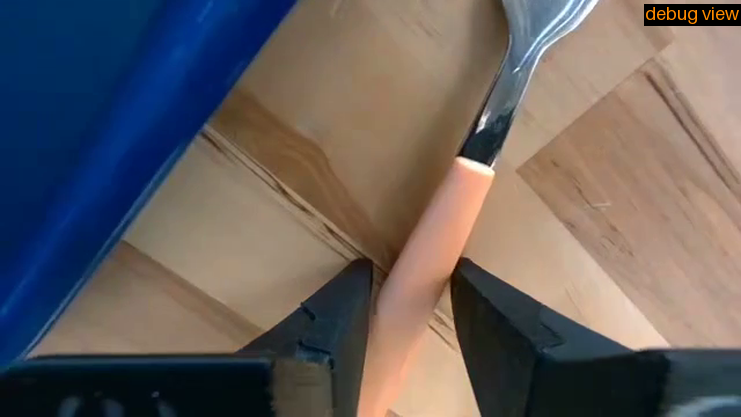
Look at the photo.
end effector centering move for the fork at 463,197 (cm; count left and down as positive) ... [-1.0, -2.8]
